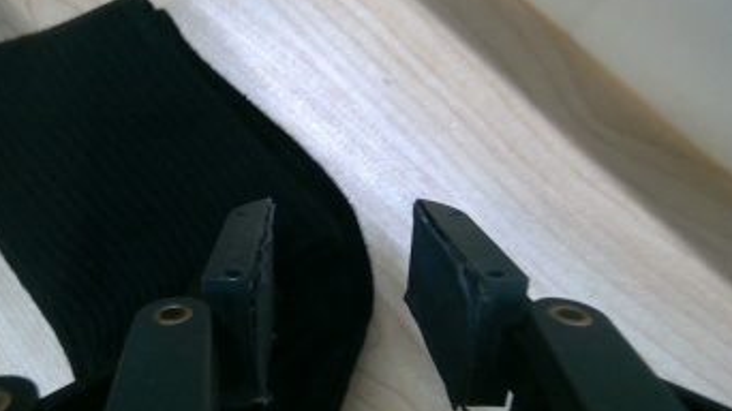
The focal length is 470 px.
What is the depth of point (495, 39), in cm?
14.4
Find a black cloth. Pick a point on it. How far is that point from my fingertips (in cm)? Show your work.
Where the fingertips would meet: at (339, 234), depth ≈ 11.2 cm
Black cloth: at (105, 150), depth ≈ 12.3 cm
Ahead = object depth - fingertip depth = 12.3 - 11.2 = 1.1 cm
Right of the fingertips ≈ -6.1 cm
Down from the fingertips ≈ -2.1 cm
Distance = √(ahead² + right² + down²) = √(1.1² + (-6.1)² + (-2.1)²) = 6.5 cm
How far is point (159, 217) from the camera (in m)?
0.120
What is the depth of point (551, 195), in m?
0.136
